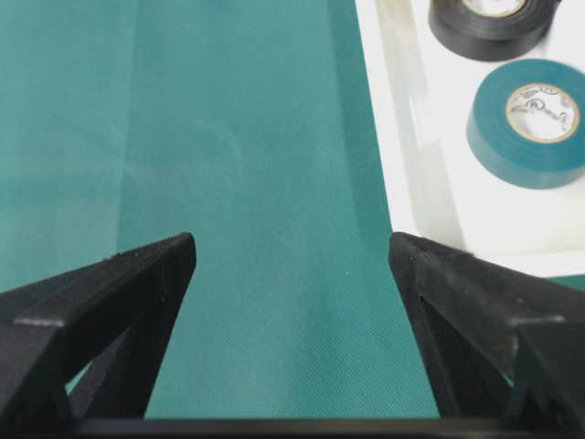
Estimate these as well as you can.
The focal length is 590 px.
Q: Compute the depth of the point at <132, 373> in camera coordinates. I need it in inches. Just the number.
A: 5
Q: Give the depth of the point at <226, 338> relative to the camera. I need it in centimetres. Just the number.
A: 29
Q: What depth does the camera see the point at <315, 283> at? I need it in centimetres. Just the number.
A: 30
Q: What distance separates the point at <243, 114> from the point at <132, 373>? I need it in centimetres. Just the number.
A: 24
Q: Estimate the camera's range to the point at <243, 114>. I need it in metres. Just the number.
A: 0.34
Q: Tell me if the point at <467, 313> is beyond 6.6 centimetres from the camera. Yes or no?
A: yes
